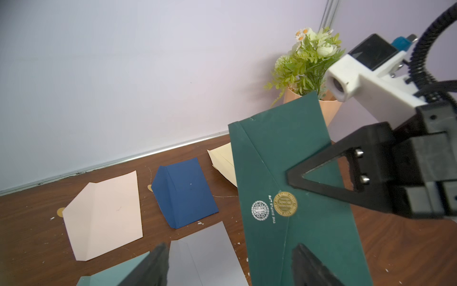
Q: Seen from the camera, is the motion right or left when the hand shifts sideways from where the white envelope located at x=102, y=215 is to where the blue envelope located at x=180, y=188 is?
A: Right.
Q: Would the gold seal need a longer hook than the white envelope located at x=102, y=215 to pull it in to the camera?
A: No.
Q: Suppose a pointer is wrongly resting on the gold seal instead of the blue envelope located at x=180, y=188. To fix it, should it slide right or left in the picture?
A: Left.
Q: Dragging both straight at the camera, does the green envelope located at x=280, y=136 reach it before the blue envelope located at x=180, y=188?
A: Yes.
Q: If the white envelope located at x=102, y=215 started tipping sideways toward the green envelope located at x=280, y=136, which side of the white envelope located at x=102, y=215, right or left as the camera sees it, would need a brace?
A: Right.
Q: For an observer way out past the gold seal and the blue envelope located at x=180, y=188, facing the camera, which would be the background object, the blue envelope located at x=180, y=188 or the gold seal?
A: The gold seal.
